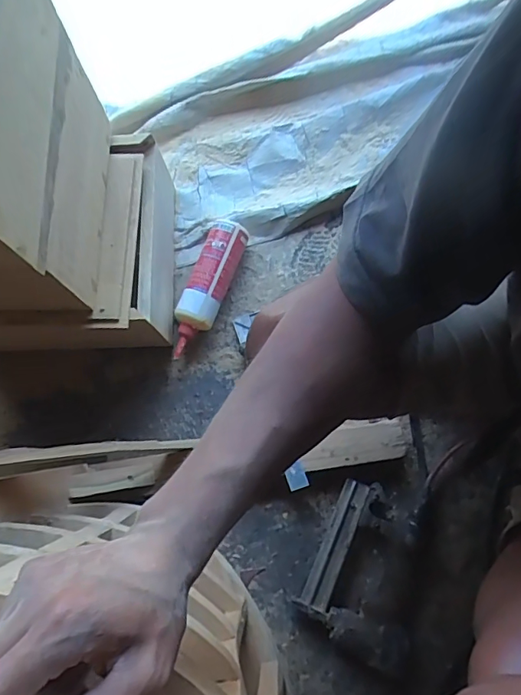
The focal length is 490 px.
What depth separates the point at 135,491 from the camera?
0.72m

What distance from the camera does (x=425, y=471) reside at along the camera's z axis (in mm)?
763

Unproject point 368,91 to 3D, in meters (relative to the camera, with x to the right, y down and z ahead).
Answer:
(0.196, -0.464, 0.886)

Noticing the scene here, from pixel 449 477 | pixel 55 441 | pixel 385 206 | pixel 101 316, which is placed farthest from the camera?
pixel 55 441

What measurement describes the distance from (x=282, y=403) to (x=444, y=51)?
85.3 centimetres

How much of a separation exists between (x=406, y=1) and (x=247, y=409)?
3.086ft

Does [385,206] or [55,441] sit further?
[55,441]

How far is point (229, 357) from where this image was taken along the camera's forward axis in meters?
0.82

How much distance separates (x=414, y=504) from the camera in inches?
29.53

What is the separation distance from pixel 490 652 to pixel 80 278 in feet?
1.96

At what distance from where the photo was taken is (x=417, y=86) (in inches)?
34.39

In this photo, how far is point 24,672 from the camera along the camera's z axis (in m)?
0.22

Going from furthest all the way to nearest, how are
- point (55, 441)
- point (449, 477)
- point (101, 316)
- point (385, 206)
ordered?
point (55, 441) > point (449, 477) > point (101, 316) > point (385, 206)

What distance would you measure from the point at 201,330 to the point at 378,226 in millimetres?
518

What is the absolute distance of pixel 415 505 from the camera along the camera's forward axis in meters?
0.73

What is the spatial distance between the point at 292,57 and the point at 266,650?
0.96 meters

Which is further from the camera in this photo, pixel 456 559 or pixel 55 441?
pixel 55 441

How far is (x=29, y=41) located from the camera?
54.3 cm

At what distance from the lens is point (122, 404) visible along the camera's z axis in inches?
31.98

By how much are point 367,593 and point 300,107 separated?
0.82 m

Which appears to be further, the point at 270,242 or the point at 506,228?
the point at 270,242

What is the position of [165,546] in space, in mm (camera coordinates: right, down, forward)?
(-56, 119, 291)

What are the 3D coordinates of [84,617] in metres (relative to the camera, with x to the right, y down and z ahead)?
(-0.085, 0.130, 0.235)
